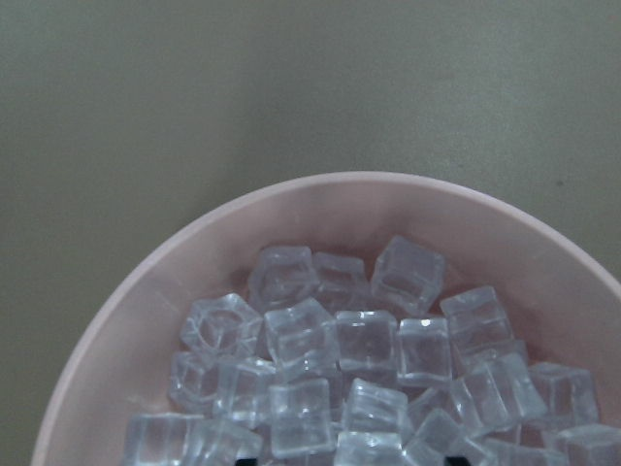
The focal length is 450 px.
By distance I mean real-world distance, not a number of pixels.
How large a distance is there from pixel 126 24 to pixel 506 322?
28.6cm

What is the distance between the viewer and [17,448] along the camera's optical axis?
232 mm

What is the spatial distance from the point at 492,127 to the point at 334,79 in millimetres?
98

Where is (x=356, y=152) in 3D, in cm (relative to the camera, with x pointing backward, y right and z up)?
(-26.3, 2.6, 4.6)

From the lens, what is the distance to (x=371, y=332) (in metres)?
0.178

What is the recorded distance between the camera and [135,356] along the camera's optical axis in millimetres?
163

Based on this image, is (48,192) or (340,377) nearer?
(340,377)

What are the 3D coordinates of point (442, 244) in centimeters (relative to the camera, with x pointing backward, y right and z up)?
(-17.8, 5.2, -0.5)

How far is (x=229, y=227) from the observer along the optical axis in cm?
15.4

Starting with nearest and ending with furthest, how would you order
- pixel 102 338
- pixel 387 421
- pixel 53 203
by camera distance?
1. pixel 102 338
2. pixel 387 421
3. pixel 53 203

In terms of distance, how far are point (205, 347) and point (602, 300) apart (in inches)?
5.59

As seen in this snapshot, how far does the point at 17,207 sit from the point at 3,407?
0.112 meters

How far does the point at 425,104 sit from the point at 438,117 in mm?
11

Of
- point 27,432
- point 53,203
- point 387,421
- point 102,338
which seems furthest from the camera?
point 53,203

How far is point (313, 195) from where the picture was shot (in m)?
0.153

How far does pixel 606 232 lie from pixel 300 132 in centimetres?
18.0

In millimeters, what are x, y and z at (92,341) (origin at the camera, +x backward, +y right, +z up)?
(-138, -68, -34)

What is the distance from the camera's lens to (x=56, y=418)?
0.134m

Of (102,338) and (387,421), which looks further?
(387,421)

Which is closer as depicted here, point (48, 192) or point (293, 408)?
point (293, 408)

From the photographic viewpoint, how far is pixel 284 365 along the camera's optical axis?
175 mm

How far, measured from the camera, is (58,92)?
28.2 centimetres

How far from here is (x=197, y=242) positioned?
5.92 inches
